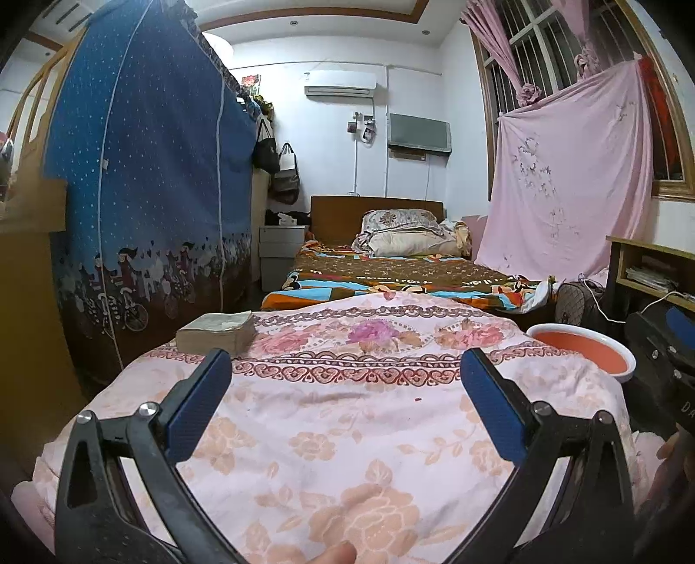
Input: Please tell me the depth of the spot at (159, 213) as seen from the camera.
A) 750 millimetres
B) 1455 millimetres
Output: A
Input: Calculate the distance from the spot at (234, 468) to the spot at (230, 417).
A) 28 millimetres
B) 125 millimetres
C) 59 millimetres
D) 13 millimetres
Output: C
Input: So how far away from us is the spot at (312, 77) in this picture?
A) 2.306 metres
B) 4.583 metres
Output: A
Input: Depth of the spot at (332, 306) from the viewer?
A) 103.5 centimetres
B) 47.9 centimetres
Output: B
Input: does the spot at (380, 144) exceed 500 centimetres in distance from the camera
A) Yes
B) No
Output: B
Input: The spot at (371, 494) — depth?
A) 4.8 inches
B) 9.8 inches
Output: A
